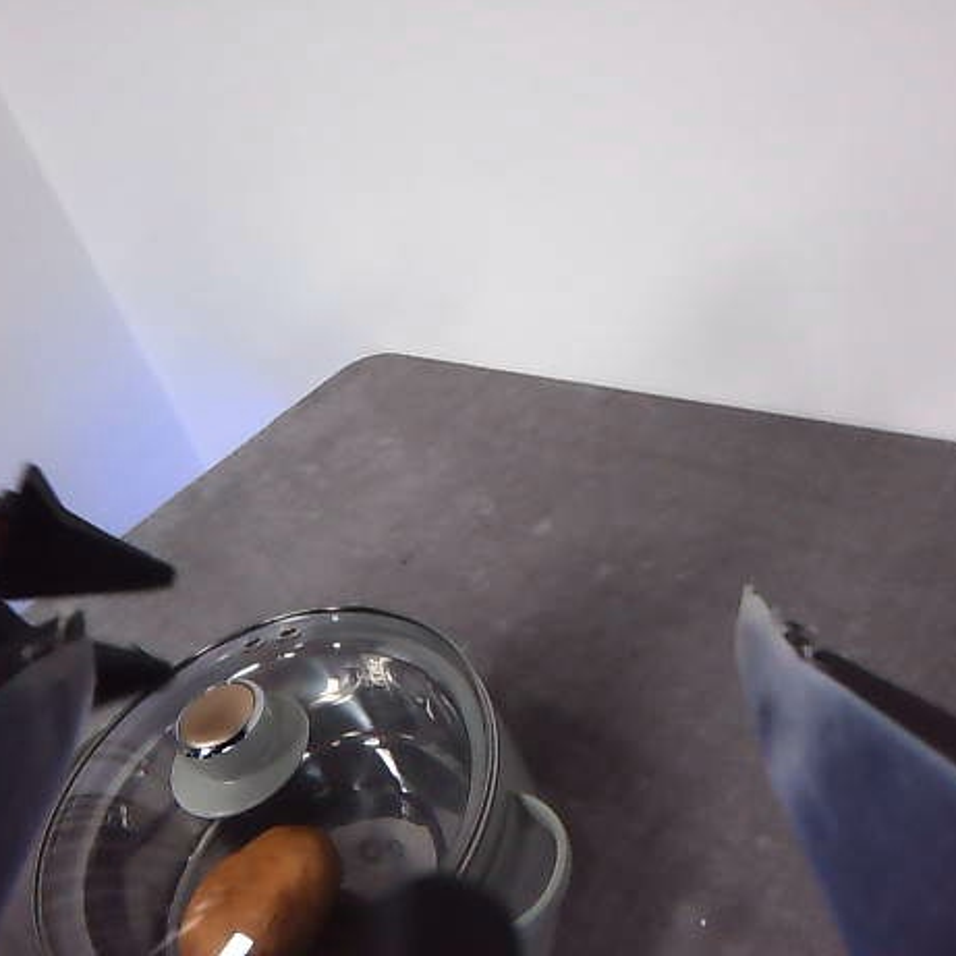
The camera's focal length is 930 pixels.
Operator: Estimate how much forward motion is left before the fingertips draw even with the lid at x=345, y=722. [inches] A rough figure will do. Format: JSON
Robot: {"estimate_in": 14}
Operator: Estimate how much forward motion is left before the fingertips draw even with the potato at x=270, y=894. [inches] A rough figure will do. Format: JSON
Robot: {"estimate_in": 9}
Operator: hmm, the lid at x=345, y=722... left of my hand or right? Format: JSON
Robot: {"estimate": "left"}
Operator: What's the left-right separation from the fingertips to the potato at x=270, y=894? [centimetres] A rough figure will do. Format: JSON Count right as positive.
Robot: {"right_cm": -7}
